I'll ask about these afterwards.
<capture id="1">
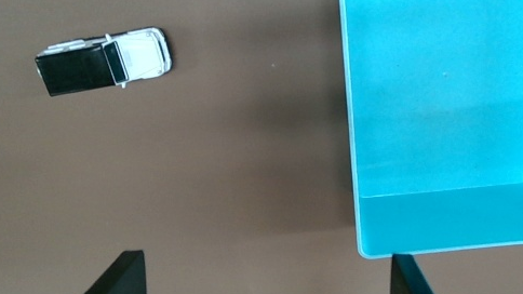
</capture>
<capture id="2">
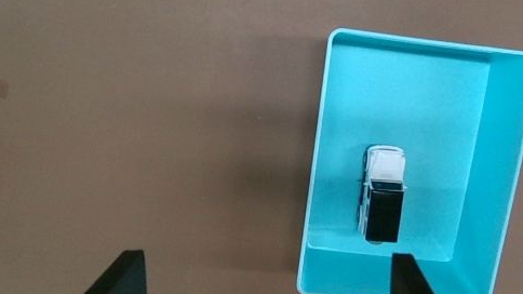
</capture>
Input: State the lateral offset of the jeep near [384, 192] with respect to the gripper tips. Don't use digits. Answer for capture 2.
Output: Right by twelve centimetres
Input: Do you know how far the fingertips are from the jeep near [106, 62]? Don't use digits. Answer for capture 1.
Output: Thirty-three centimetres
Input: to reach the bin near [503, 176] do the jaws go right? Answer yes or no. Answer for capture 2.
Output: Yes
